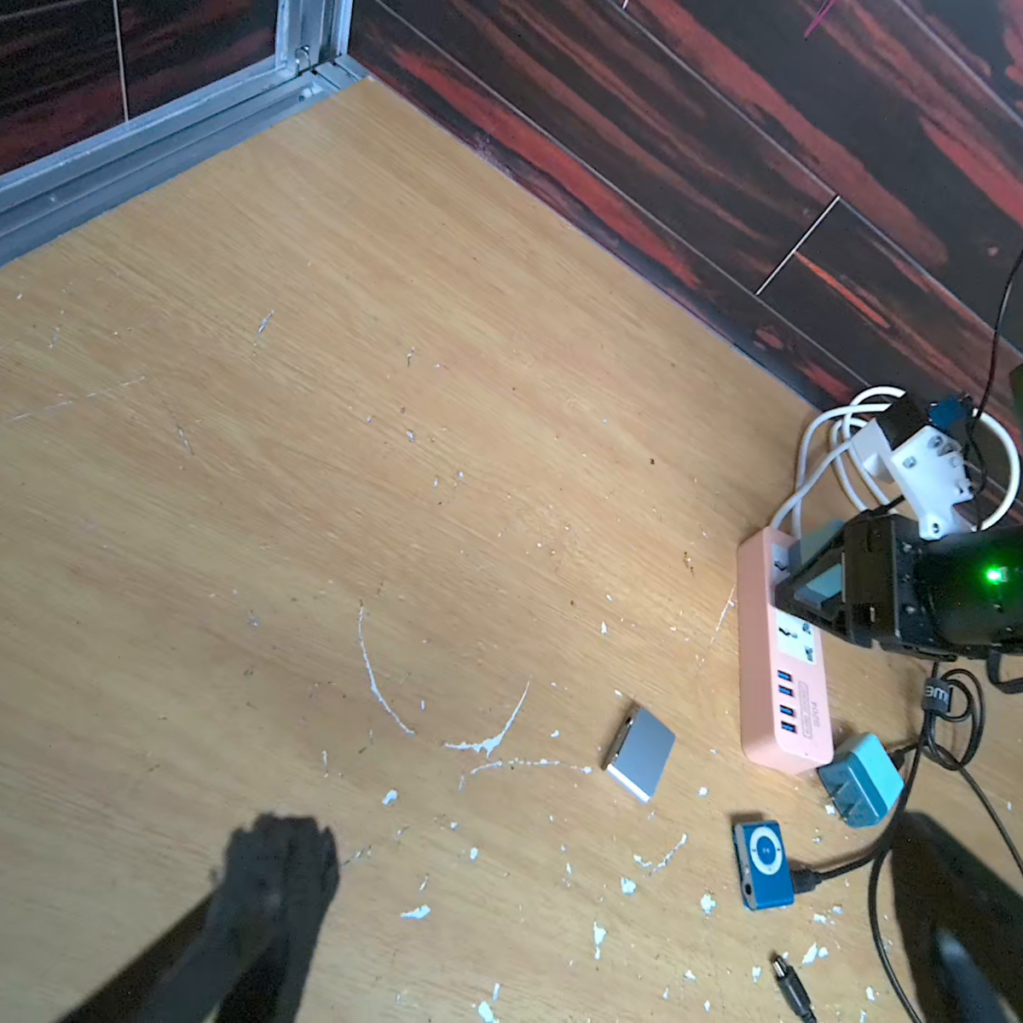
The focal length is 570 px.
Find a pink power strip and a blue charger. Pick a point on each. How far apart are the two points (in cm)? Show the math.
Pink power strip: at (780, 651), depth ≈ 37.7 cm
Blue charger: at (860, 779), depth ≈ 36.1 cm
Gap in the image plane ≈ 8.5 cm
Depth gap = 37.7 − 36.1 = 1.6 cm
Straight-line distance = √(gap in the image plane² + depth gap²) = √(8.5² + 1.6²) = 8.6 cm
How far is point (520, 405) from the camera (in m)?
0.41
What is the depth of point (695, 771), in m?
0.34
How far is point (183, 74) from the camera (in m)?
0.43
